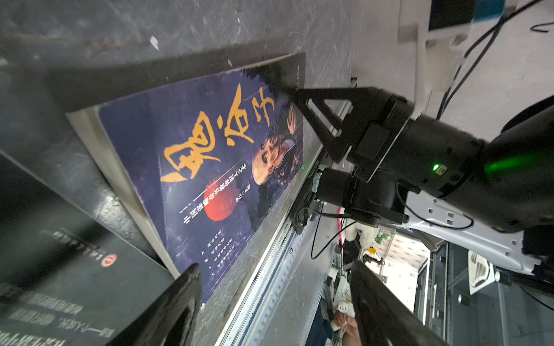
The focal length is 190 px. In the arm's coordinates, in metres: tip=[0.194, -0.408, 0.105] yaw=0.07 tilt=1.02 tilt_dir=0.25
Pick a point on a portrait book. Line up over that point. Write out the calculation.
Portrait book: at (210, 156)
Going straight down, the gripper lands at: (189, 228)
Gap right in the picture ≈ 0.023 m
Gap up in the picture ≈ 0.041 m
Picture right, in the arm's axes = (cos(yaw), sin(yaw)) = (cos(0.07), sin(0.07)) = (0.998, 0.070)
Picture up, in the arm's axes = (-sin(yaw), cos(yaw)) = (-0.070, 0.998)
Move = gap right * picture right + gap up * picture up = 0.023 * (0.998, 0.070) + 0.041 * (-0.070, 0.998) = (0.020, 0.043) m
Goal = tip + move = (0.194, -0.408) + (0.020, 0.043) = (0.214, -0.365) m
Length of the move = sqrt(0.020^2 + 0.043^2) = 0.047 m
Lined up to begin with (within 0.02 m)? 0.047 >= 0.02, so no
